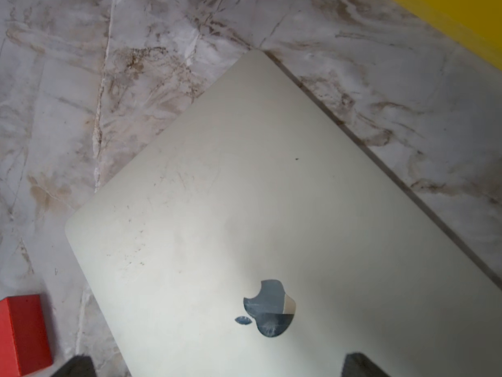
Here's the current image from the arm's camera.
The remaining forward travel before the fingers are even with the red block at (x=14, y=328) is 0.089 meters.
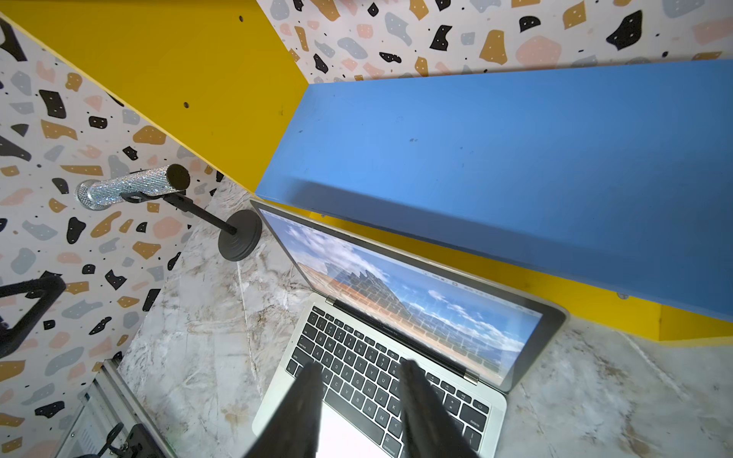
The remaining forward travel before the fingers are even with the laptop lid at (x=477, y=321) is 0.089 meters.
